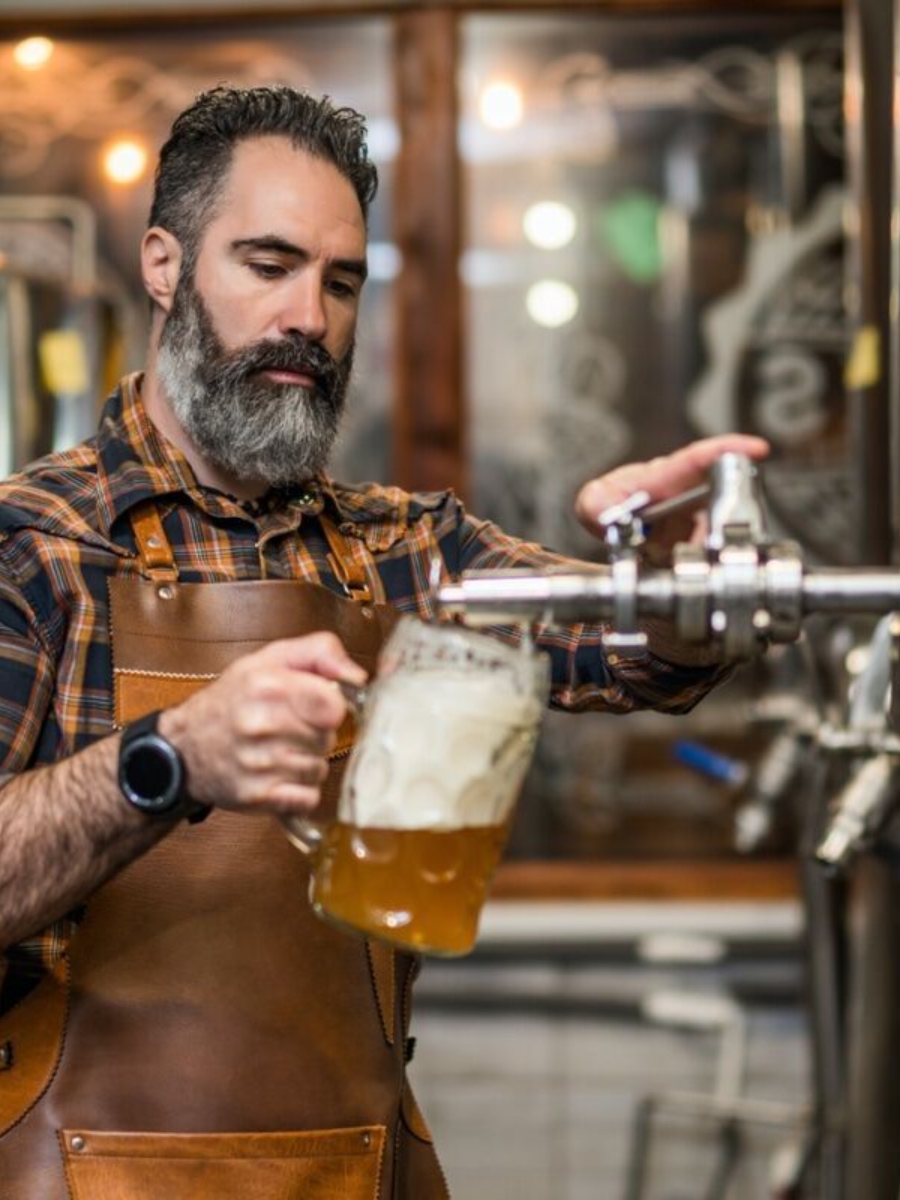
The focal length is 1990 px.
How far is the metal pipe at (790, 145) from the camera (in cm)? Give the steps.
Edge pixels: (789, 48), (793, 221)
Real size ≈ 34.1 cm
Size in the image = √((793 - 789)² + (221 - 48)²) = 173 px
Depth = focal length · real size / size in the image = 1990 · 34.1 / 173 = 392.2 cm
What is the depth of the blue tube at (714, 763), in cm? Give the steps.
Edge pixels: (671, 746), (747, 781)
Real size ≈ 12.4 cm
Size in the image = √((747 - 671)² + (781 - 746)²) = 84 px
Depth = focal length · real size / size in the image = 1990 · 12.4 / 84 = 293.8 cm
